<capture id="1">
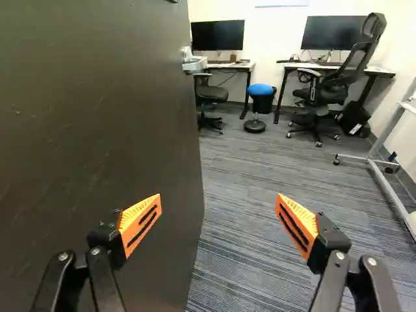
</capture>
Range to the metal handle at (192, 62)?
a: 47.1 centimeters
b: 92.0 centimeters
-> a: 47.1 centimeters
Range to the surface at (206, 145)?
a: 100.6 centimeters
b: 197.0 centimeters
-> b: 197.0 centimeters
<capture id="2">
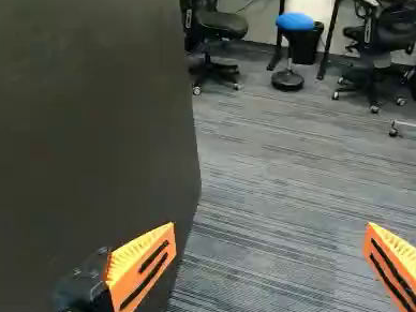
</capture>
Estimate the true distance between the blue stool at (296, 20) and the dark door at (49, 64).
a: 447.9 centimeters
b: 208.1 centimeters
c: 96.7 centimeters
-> b: 208.1 centimeters
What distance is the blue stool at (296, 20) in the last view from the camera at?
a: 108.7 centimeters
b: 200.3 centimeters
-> b: 200.3 centimeters
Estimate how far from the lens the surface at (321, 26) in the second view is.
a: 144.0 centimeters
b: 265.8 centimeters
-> b: 265.8 centimeters
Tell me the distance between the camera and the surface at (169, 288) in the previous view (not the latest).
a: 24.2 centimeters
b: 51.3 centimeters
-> b: 51.3 centimeters
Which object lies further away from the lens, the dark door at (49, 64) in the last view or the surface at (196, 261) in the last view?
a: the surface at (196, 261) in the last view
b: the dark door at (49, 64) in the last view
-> a: the surface at (196, 261) in the last view
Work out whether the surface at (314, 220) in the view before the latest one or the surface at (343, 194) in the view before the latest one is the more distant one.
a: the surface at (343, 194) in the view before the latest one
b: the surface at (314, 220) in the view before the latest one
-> a: the surface at (343, 194) in the view before the latest one
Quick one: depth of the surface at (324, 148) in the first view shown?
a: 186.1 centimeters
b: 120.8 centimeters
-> a: 186.1 centimeters
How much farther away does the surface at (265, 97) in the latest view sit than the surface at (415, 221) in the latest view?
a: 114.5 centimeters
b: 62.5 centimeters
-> a: 114.5 centimeters
